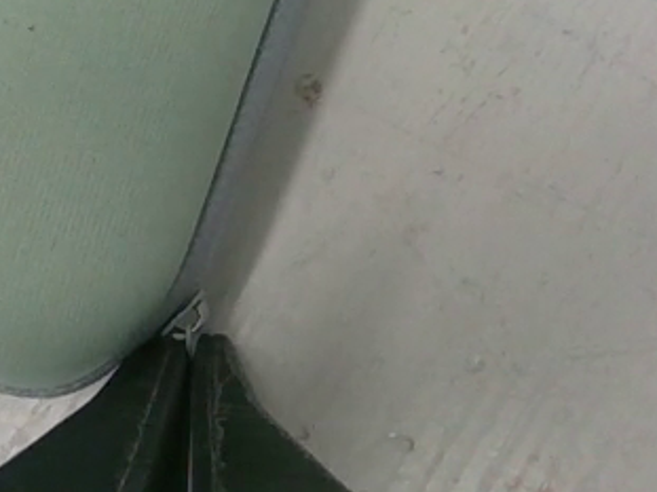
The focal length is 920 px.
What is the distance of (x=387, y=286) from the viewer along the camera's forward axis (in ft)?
0.515

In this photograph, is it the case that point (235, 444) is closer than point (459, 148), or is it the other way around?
point (235, 444)

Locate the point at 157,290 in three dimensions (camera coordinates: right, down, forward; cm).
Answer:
(-2.6, 0.7, 13.5)

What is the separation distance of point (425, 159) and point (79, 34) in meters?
0.063

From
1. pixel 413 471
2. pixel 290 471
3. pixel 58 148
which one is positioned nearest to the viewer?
pixel 290 471

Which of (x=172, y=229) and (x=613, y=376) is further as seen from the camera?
(x=613, y=376)

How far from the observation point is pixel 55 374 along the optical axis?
0.133 m

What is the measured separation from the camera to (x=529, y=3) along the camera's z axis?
16.7 centimetres

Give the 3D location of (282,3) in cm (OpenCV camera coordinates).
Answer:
(-0.8, -4.0, 14.9)

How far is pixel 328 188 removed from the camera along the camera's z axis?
0.521 feet

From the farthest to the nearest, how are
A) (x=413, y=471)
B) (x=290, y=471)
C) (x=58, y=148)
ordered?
1. (x=413, y=471)
2. (x=58, y=148)
3. (x=290, y=471)

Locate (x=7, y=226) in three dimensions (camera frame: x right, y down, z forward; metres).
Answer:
(-0.047, -0.003, 0.129)

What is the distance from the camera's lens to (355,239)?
158mm

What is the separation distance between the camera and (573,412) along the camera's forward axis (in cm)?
15.6

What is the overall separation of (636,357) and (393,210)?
47 millimetres

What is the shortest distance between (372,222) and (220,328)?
32 millimetres

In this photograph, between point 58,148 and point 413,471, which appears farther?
point 413,471

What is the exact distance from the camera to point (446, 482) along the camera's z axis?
15.3cm

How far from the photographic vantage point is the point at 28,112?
0.132 meters

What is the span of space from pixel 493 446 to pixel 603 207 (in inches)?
1.76

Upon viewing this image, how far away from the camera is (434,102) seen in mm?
163
